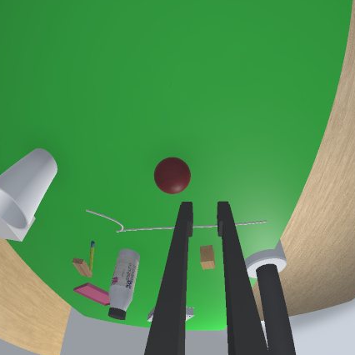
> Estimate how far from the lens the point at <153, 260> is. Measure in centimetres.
Roughly 39.8 centimetres.
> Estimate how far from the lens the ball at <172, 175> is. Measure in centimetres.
Roughly 22.0 centimetres.
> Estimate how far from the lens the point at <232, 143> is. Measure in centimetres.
Roughly 23.3 centimetres.
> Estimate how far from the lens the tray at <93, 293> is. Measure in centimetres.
Roughly 56.7 centimetres.
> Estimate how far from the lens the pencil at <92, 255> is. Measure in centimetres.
Roughly 39.9 centimetres.
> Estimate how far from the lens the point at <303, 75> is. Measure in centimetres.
Roughly 17.4 centimetres.
